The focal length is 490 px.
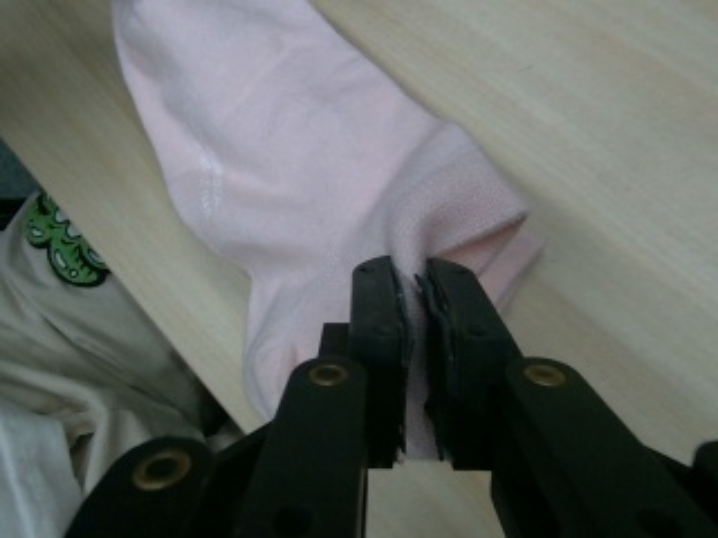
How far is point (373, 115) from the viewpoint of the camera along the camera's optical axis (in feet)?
0.525

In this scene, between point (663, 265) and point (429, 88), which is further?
point (429, 88)

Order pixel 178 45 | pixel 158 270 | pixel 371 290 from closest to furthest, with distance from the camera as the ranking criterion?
1. pixel 371 290
2. pixel 178 45
3. pixel 158 270

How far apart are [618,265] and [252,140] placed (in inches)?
4.78

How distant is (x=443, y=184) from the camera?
0.418 feet

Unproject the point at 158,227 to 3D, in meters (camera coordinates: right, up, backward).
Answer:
(-0.081, 0.017, -0.197)

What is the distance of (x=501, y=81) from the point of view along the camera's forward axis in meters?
0.172

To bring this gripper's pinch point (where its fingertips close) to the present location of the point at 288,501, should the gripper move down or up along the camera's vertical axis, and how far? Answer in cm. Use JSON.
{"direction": "down", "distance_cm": 1.7}

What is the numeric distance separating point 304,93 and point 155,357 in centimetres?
19.4

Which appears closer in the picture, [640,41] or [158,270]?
[640,41]

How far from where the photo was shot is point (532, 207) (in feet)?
0.529

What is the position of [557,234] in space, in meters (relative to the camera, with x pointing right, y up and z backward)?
(0.065, 0.011, -0.158)

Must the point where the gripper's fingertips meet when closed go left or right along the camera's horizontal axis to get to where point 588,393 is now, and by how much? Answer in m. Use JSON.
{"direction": "right", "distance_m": 0.021}

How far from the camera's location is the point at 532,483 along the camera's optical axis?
6.1cm

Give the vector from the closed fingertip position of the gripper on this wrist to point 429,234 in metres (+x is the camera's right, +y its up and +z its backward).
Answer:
(0.007, 0.015, -0.010)

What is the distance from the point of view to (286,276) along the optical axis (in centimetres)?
14.8

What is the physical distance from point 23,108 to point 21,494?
0.560 feet

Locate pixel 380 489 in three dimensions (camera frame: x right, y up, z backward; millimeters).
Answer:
(7, -72, -159)

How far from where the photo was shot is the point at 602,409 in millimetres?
63

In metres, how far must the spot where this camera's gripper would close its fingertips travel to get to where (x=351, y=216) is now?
0.038

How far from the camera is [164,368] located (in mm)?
290

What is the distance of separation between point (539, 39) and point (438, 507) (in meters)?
0.163

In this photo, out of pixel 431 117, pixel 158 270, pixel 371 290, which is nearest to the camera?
pixel 371 290

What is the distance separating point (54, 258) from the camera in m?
0.273

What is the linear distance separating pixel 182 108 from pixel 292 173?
3.6 centimetres

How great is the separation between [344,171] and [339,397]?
0.096 metres

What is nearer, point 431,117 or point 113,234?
point 431,117
